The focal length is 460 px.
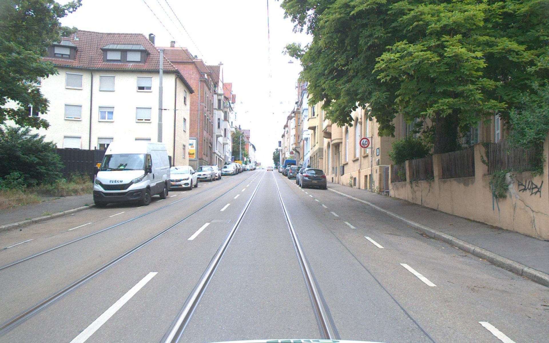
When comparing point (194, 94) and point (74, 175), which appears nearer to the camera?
point (74, 175)

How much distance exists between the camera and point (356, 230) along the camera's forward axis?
1183cm

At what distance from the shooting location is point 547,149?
983cm

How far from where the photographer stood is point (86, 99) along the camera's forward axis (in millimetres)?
43609

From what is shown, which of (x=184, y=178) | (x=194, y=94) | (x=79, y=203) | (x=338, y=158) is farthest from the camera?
(x=194, y=94)

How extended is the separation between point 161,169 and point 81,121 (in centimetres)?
2637

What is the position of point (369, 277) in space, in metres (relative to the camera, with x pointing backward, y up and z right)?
(-6.69, -1.50, 1.31)

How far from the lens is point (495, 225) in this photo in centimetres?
1192

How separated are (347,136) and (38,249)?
30104mm

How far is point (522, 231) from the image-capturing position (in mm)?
10775

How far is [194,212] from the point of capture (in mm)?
15442

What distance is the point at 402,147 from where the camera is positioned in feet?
66.1

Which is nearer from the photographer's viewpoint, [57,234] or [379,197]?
[57,234]

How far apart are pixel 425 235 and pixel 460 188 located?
108 inches

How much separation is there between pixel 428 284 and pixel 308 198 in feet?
52.9

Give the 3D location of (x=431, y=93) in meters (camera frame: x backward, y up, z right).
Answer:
(-12.44, 1.93, 4.10)

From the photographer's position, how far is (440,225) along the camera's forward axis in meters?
12.6

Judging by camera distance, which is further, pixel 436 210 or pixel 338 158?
pixel 338 158

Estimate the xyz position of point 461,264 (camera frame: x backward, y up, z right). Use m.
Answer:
(-8.14, -1.60, 3.23)

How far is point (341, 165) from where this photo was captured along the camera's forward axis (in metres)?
37.4

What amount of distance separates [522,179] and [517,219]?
3.03ft

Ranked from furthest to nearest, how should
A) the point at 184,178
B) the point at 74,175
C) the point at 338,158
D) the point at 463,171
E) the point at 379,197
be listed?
the point at 338,158, the point at 184,178, the point at 74,175, the point at 379,197, the point at 463,171

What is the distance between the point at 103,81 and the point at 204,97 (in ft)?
71.7
